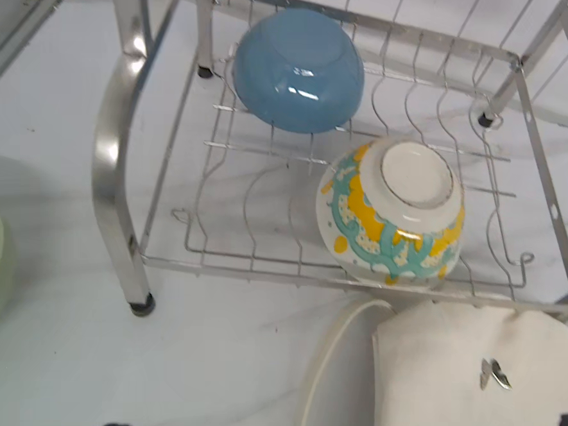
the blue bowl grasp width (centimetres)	10.1
